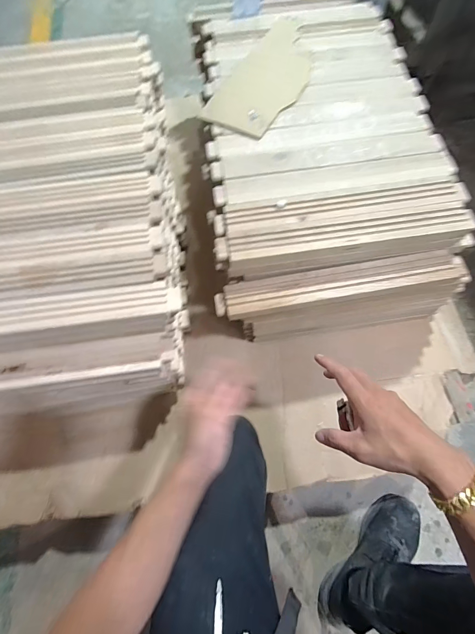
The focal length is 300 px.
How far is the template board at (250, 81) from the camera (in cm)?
62.5
